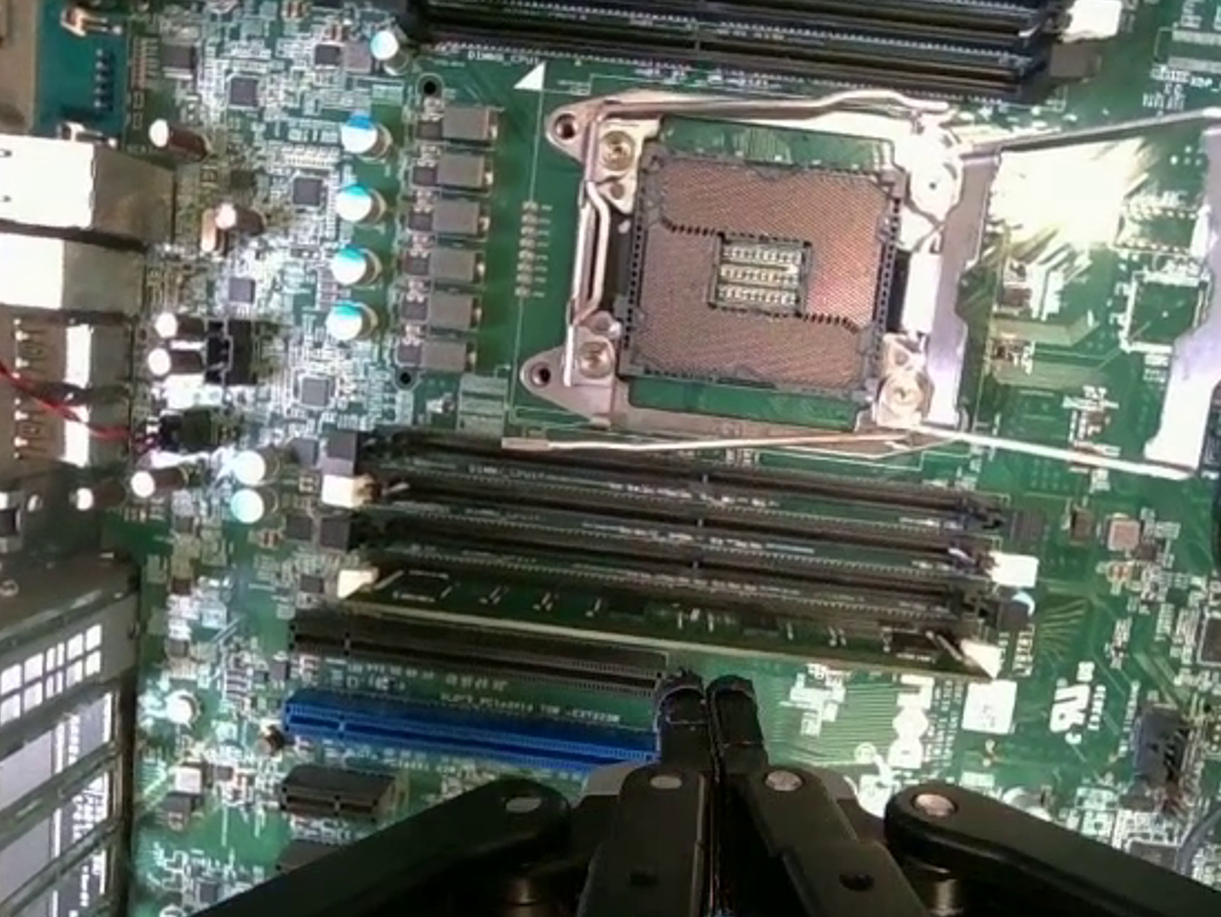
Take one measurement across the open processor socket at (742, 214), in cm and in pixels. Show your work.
Physical span ≈ 6.3 cm
Edges: (742, 101), (742, 385)
Apparent span = 385 − 101 = 284 px
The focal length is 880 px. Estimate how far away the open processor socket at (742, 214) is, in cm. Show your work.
Depth = focal length × physical span ÷ apparent span = 880 × 6.3 ÷ 284 = 19.5 cm
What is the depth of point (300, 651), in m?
0.206
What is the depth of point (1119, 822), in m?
0.209
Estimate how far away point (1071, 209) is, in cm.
19.3
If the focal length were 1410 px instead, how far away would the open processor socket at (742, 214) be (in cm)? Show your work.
Depth = focal length × physical span ÷ apparent span = 1410 × 6.3 ÷ 284 = 31.3 cm
